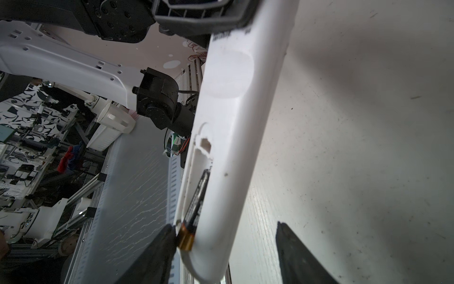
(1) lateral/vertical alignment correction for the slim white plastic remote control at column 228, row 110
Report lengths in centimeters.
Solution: Right 0.2 centimetres, then up 6.5 centimetres
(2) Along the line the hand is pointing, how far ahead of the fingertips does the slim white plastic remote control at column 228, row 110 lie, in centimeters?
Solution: 1.1 centimetres
